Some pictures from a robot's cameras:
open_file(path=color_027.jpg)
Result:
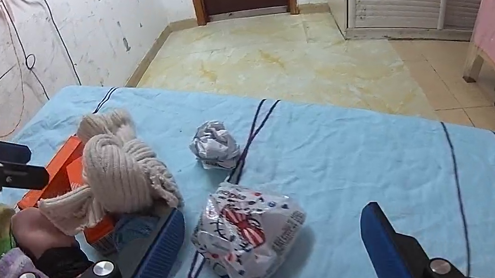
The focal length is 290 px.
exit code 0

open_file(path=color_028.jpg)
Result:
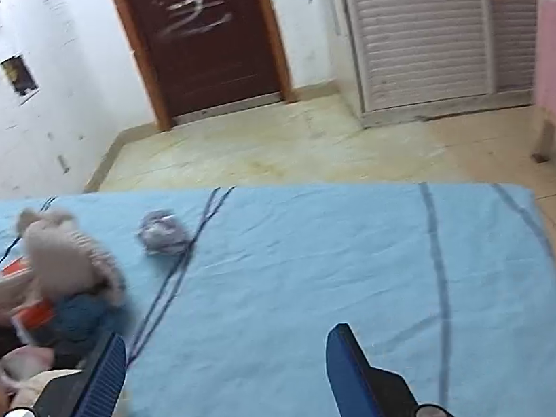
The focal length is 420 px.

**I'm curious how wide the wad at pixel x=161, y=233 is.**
3.3 centimetres

